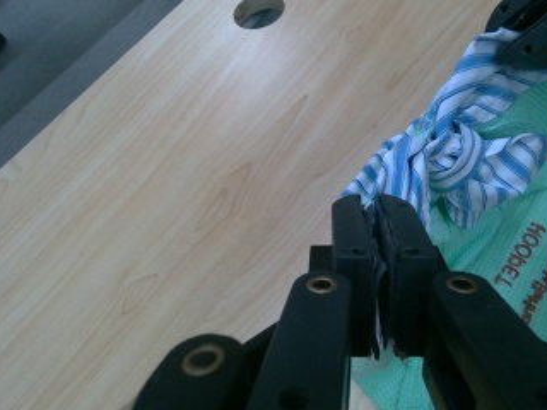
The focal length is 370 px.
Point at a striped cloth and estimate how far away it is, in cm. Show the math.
Location: (436, 163)
Edge pixels: (431, 102), (526, 186)
Size in pixels = sqrt((526 - 431)^2 + (186 - 102)^2) = 127 px
Real size ≈ 4.8 cm
Distance from the camera = focal length * real size / size in pixels = 370 * 4.8 / 127 = 14.0 cm
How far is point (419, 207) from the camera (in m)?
0.119
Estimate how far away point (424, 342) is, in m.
0.078
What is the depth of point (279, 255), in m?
0.237
